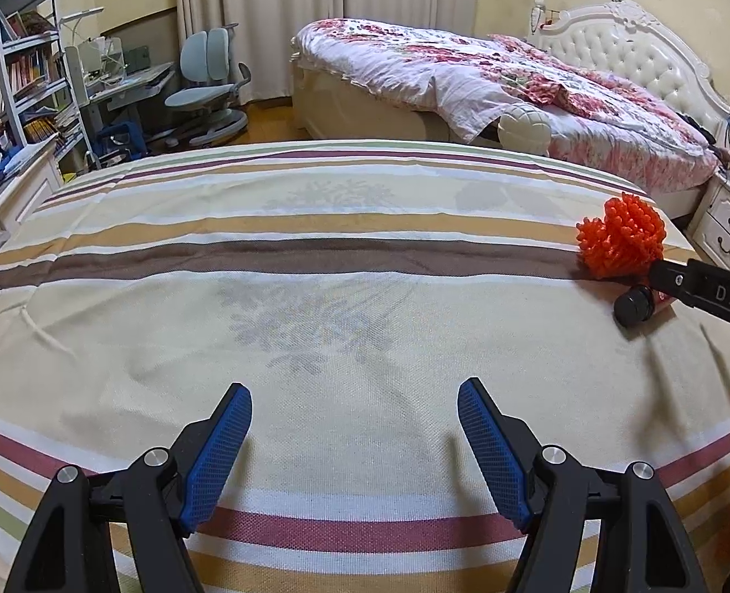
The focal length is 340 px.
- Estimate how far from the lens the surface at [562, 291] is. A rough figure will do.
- 172 millimeters
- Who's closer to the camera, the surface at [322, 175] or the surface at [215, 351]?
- The surface at [215, 351]
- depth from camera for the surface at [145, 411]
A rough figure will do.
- 118 millimeters
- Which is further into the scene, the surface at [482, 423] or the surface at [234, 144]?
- The surface at [234, 144]
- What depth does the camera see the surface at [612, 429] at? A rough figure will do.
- 115 millimeters
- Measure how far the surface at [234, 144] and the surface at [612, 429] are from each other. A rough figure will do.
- 2179 millimeters
